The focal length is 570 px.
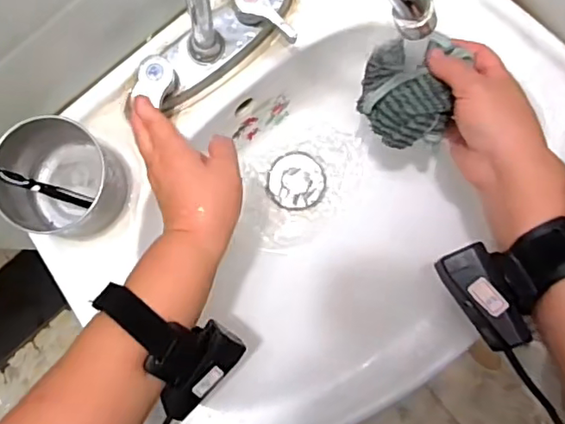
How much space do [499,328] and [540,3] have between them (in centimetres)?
30.2

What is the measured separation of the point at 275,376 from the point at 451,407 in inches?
33.26

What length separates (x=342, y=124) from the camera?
2.027 feet

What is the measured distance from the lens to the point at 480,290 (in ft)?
1.267

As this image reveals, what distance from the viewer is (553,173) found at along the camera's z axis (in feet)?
1.288

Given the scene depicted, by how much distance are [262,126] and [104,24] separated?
0.673 ft

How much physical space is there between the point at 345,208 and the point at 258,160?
10.6 cm

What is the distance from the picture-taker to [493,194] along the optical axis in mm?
407

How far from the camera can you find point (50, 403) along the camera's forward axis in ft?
1.062

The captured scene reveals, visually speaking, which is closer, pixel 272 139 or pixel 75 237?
pixel 75 237

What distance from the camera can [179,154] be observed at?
0.408 metres

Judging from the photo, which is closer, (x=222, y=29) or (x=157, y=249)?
(x=157, y=249)

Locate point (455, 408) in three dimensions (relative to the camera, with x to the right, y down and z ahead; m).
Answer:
(0.358, 0.406, 1.239)

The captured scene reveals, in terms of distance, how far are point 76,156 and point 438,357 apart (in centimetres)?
36.2

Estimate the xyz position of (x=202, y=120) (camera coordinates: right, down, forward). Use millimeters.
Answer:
(-73, -83, 515)

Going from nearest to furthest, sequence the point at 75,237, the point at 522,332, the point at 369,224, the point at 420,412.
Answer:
the point at 522,332
the point at 75,237
the point at 369,224
the point at 420,412

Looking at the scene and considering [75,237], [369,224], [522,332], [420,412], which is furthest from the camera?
[420,412]

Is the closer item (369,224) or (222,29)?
(222,29)

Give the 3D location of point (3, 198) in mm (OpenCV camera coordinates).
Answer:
(-221, -11, 440)

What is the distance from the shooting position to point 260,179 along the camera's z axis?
61.9 cm

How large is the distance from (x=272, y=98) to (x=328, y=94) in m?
0.071

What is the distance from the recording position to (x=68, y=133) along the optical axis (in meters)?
0.494

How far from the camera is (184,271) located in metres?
0.393
